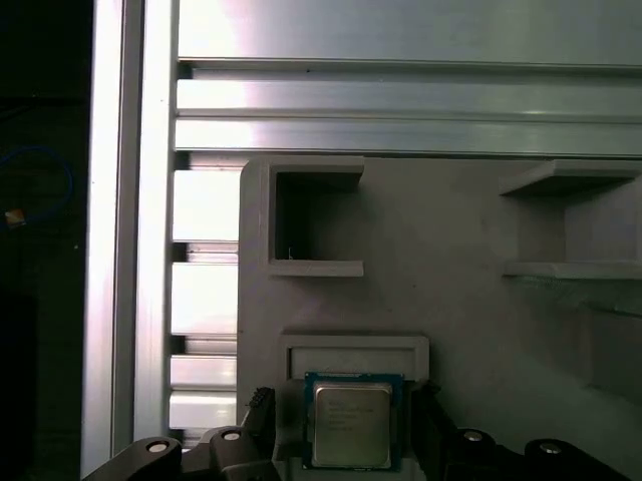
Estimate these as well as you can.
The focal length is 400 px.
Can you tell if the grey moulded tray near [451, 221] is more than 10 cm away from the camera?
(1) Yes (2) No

1

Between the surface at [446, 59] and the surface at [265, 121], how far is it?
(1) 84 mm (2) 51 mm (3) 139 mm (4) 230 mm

1

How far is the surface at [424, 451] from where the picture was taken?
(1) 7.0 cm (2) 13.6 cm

2

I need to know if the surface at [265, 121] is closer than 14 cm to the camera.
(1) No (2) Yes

1

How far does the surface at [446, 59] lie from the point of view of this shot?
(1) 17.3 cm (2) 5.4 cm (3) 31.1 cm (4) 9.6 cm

1

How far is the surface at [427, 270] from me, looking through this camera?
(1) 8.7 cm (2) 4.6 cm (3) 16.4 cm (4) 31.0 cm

3

